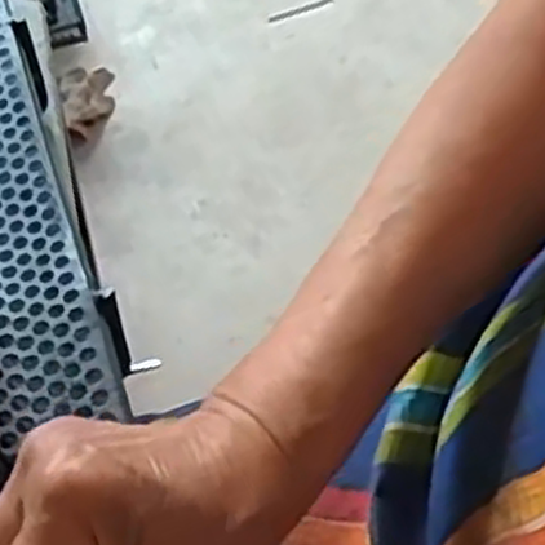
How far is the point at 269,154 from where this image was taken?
4.565 feet

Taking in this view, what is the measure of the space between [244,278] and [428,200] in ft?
2.94

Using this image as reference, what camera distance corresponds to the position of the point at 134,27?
4.999ft

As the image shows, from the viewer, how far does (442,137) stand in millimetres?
379

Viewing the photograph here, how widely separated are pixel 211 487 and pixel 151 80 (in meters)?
1.22

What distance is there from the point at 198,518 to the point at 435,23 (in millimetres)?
1324

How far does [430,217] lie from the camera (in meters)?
0.36

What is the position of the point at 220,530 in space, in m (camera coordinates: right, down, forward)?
(-0.016, 0.080, 0.315)

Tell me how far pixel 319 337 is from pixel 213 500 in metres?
0.07

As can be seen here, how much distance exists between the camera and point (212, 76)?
1492 millimetres

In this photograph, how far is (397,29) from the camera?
1.52 meters

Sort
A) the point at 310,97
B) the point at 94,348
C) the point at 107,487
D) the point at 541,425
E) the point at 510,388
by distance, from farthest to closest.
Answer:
the point at 310,97
the point at 94,348
the point at 510,388
the point at 541,425
the point at 107,487

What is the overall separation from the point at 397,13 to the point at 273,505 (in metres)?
1.30

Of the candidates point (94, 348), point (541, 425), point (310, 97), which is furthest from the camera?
point (310, 97)

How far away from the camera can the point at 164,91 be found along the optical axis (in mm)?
1468

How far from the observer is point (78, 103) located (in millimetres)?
1397

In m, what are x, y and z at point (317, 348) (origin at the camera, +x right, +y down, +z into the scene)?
(0.015, 0.026, 0.354)

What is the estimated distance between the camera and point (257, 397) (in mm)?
354

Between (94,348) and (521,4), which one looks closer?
(521,4)

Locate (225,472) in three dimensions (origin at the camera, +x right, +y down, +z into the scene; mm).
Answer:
(-15, 64, 324)

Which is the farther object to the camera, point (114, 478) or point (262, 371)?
point (262, 371)

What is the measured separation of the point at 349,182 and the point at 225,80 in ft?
0.87

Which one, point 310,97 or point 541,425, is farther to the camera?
point 310,97
